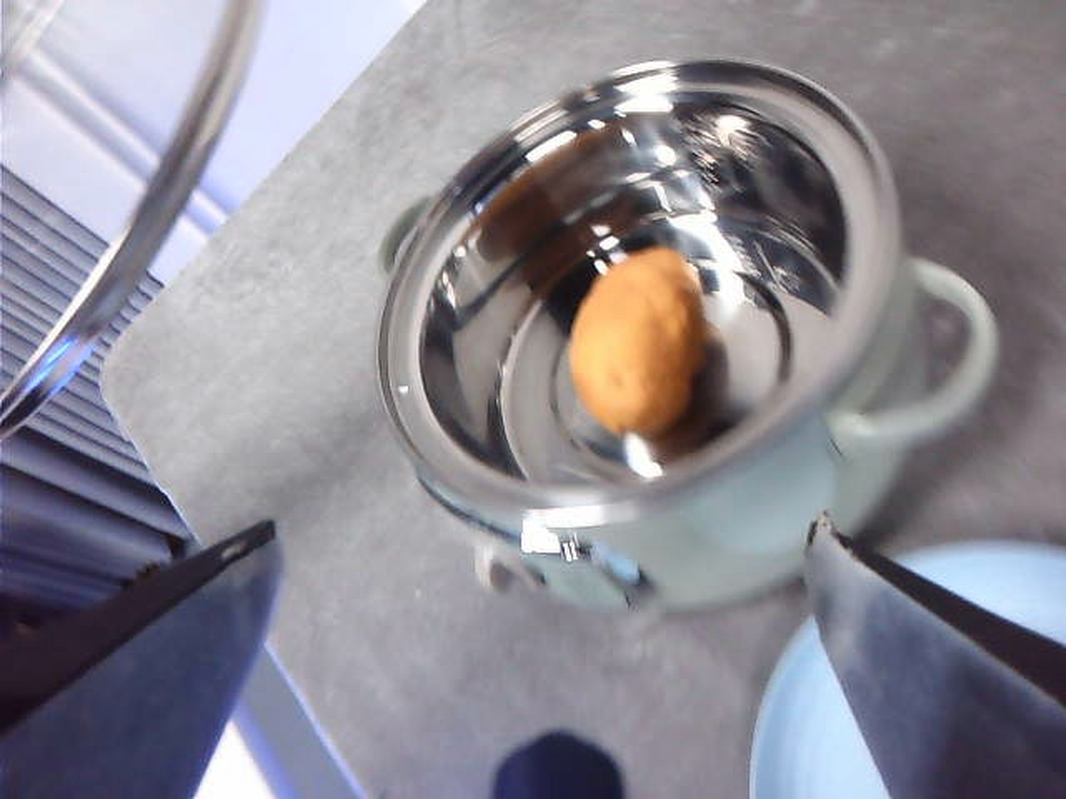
Operator: So how long's the potato located at x=638, y=340 in centimeters? Reply in plain English.
Robot: Around 9.3 centimetres long.
Operator: the depth at the potato located at x=638, y=340 in centimeters? Reply in plain English.
Robot: I'd estimate 34.5 centimetres.
Operator: Width across the potato located at x=638, y=340, please. Answer in centimeters. Reply in plain English.
Robot: My estimate is 6.6 centimetres.
